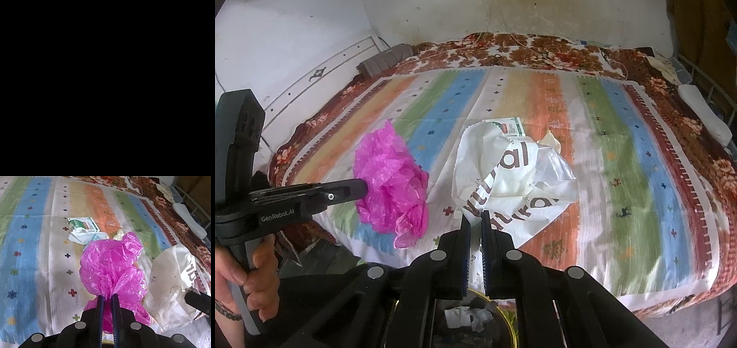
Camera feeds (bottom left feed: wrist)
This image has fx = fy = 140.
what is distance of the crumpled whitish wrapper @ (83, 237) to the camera The crumpled whitish wrapper @ (83, 237) sits about 43.0cm away.
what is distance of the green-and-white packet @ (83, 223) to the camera The green-and-white packet @ (83, 223) sits about 46.4cm away.
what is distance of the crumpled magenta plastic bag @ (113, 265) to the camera The crumpled magenta plastic bag @ (113, 265) sits about 12.4cm away.
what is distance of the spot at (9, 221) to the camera The spot at (9, 221) sits about 37.6cm away.
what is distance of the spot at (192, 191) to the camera The spot at (192, 191) sits about 99.4cm away.
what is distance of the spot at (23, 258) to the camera The spot at (23, 258) sits about 32.3cm away.
